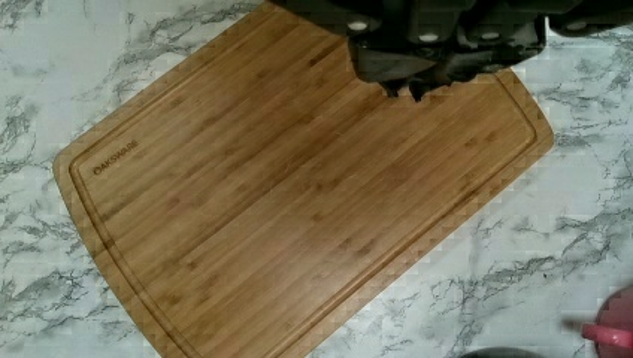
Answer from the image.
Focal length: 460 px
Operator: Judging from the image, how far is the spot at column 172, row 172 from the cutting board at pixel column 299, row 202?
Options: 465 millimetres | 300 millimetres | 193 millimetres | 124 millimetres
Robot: 124 millimetres
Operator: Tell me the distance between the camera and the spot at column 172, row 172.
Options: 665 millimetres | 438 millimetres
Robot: 438 millimetres
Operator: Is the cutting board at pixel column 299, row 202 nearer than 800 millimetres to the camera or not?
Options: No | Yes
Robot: Yes
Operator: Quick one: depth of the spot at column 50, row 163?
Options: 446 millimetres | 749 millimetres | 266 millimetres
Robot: 446 millimetres
